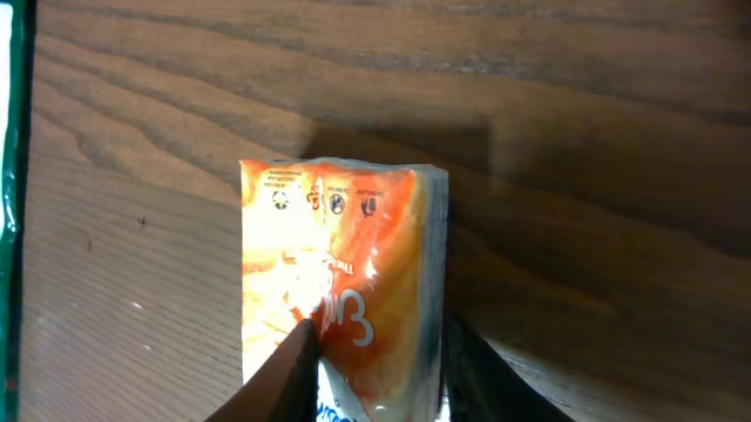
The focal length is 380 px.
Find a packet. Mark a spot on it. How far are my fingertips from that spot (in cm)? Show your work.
Where the fingertips would meet: pixel (371, 349), depth ≈ 9.5 cm
Packet: pixel (345, 216), depth ≈ 8.5 cm
Ahead = object depth - fingertip depth = 8.5 - 9.5 = -1.0 cm
Right of the fingertips ≈ -0.6 cm
Down from the fingertips ≈ -3.3 cm
Distance = √(ahead² + right² + down²) = √((-1.0)² + (-0.6)² + (-3.3)²) = 3.5 cm
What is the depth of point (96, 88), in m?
0.158
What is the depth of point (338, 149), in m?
0.115
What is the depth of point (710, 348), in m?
0.082
